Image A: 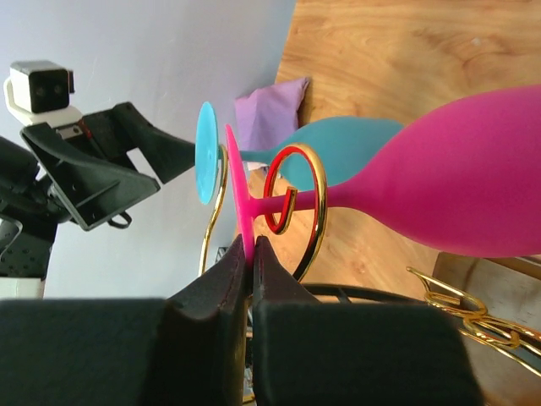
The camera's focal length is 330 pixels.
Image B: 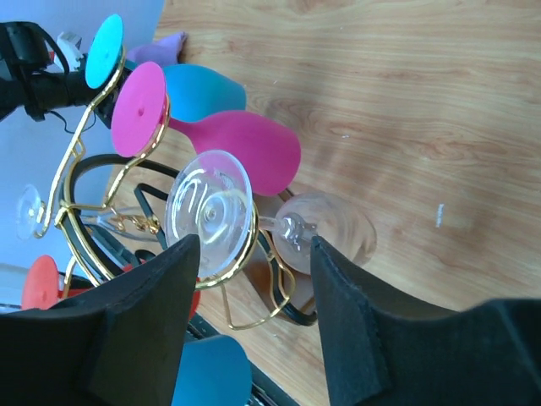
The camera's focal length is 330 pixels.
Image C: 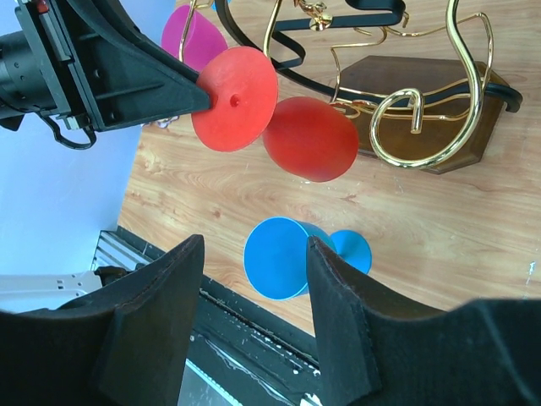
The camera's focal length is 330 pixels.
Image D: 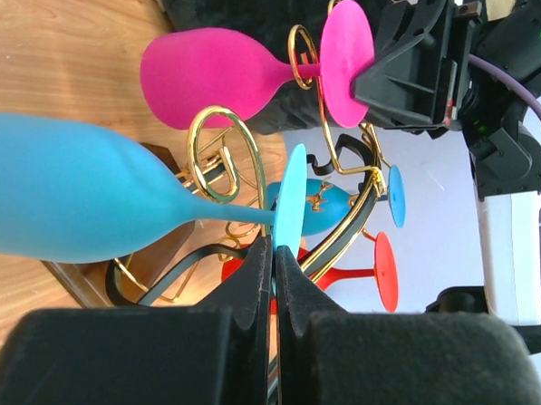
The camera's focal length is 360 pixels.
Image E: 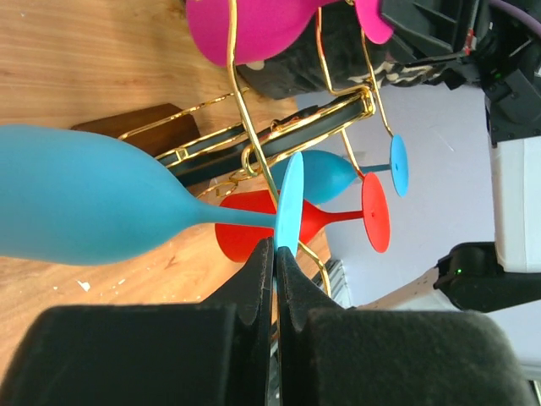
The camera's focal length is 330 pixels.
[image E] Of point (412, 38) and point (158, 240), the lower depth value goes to point (158, 240).
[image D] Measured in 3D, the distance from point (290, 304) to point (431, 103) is 24.1 cm.
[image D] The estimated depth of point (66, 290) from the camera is 33.8 cm.
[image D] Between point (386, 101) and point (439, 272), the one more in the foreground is point (386, 101).
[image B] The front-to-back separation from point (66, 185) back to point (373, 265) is 11.6 cm.
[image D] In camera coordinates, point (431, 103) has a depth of 26.6 cm.
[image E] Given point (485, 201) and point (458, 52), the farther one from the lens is point (485, 201).
